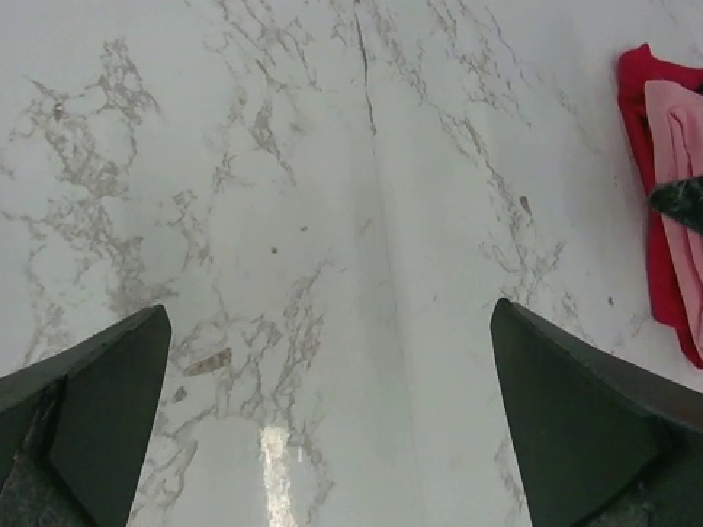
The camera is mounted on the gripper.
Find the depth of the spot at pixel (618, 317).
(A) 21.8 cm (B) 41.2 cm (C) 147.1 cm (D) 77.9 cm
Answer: (B) 41.2 cm
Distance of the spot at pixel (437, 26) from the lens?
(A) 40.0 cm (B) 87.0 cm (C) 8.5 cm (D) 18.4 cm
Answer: (A) 40.0 cm
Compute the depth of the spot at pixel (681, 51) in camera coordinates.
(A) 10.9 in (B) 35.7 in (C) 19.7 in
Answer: (C) 19.7 in
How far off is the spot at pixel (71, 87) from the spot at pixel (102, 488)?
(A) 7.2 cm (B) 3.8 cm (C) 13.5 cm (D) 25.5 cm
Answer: (D) 25.5 cm
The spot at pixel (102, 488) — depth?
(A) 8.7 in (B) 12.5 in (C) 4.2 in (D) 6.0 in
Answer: (C) 4.2 in
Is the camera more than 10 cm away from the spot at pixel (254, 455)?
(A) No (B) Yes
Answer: (B) Yes
